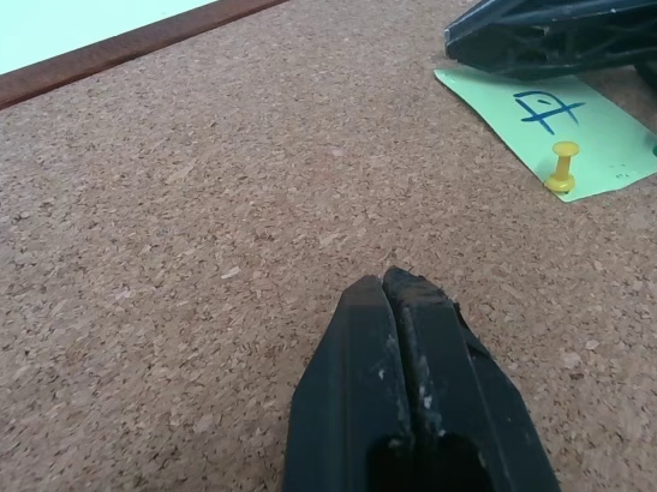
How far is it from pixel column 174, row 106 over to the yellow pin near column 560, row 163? Approximately 123 mm
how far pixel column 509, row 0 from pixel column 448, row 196 Approximately 75 mm
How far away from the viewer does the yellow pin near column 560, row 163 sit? Approximately 129 mm
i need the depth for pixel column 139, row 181 Approximately 134 mm
